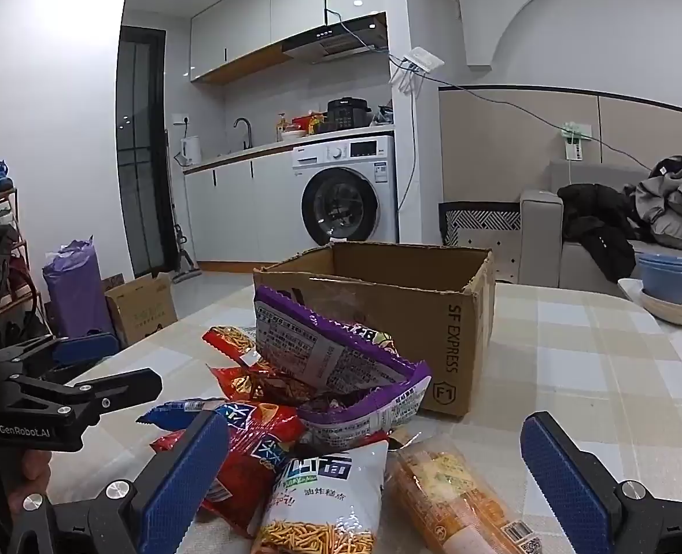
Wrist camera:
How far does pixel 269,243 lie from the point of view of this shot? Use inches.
94.7 in from the camera.
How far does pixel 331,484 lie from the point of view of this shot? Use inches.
5.5 in from the camera.
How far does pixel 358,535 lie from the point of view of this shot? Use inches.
4.6 in from the camera.
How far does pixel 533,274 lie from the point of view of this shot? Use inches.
55.2 in from the camera.
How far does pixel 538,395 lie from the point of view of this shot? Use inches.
9.6 in from the camera.
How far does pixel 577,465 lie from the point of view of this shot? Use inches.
2.5 in from the camera.
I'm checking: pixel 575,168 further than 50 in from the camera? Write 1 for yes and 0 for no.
1
